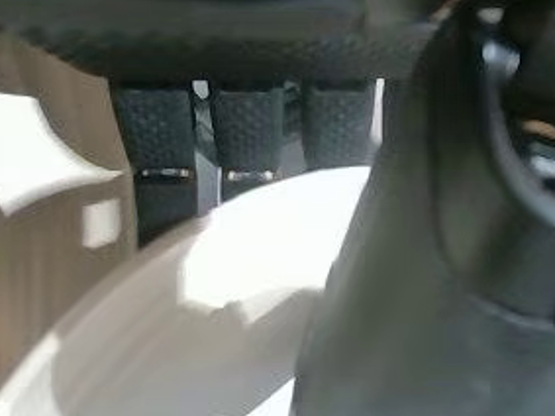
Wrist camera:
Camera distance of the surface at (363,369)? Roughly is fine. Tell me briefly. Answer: Roughly 7 cm.
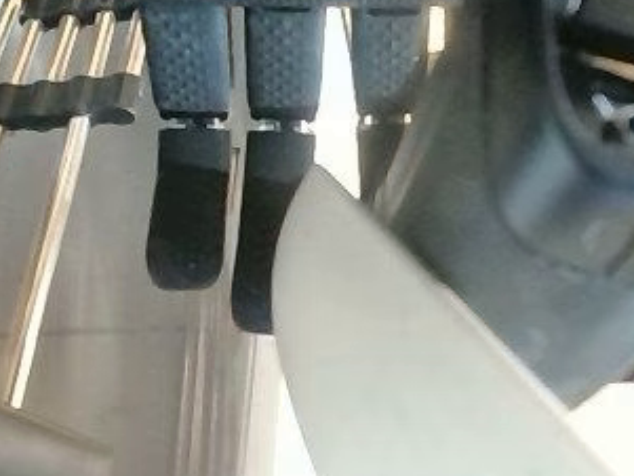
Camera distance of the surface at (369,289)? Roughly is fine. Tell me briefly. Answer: Roughly 7 cm.
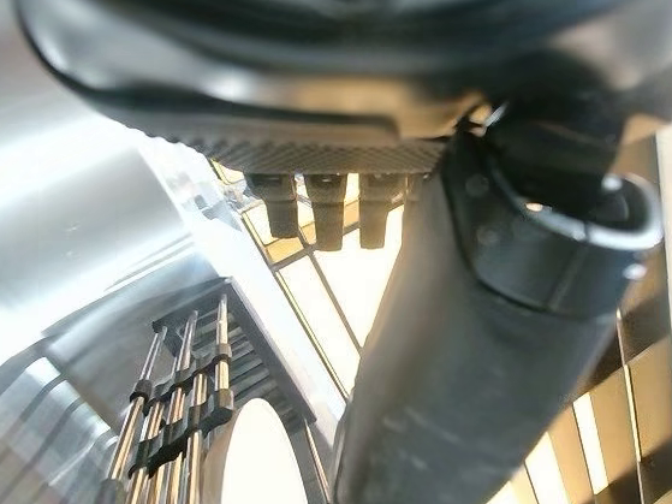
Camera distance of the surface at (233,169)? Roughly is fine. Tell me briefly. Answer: Roughly 8 cm.
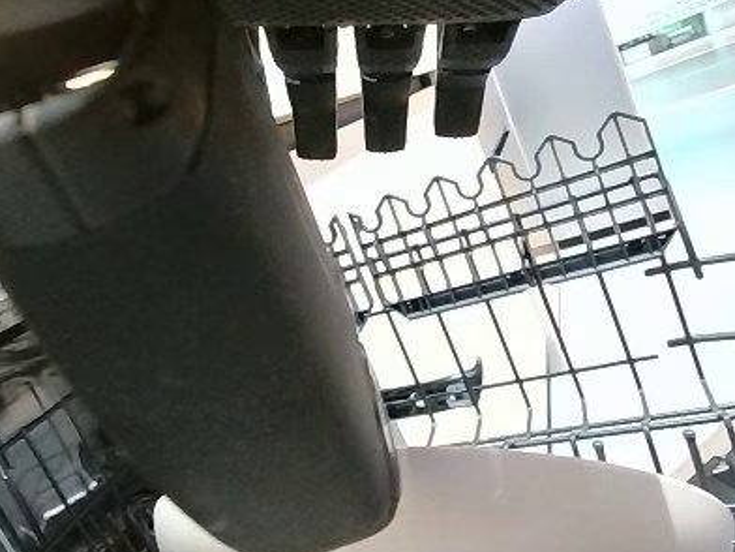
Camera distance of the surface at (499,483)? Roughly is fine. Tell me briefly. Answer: Roughly 16 cm.
